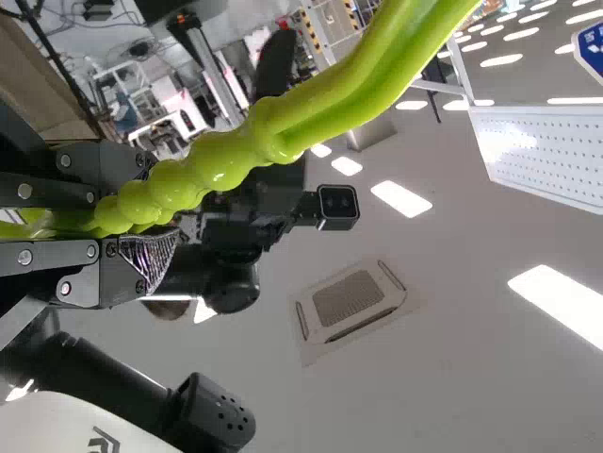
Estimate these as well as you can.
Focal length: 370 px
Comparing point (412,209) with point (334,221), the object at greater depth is point (412,209).
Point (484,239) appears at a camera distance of 2.82 metres.
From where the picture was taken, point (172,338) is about 3.48 metres away.
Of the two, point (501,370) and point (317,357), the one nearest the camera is point (501,370).
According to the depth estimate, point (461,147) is 4.32 metres from the camera.
